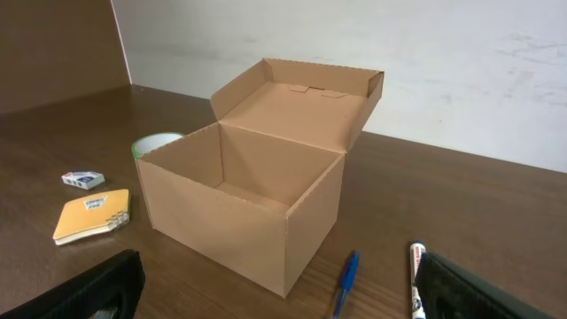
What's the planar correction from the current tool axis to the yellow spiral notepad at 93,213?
Left by 0.241 m / down by 0.144 m.

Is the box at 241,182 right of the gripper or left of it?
Left.

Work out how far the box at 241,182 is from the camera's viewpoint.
0.439 m.

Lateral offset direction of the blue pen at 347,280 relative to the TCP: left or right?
Right.

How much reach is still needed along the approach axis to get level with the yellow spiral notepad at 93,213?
0.228 m.

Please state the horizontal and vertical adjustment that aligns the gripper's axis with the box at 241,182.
Left by 0.062 m / down by 0.143 m.

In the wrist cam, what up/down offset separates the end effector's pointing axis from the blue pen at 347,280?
Down by 0.159 m.

